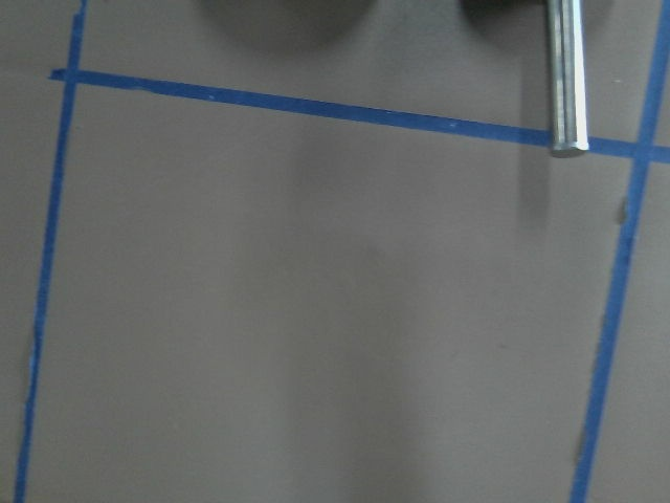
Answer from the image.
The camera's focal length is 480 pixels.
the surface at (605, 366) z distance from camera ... 31 cm
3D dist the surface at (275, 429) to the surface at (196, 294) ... 11 cm
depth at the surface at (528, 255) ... 32 cm
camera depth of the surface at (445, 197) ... 32 cm
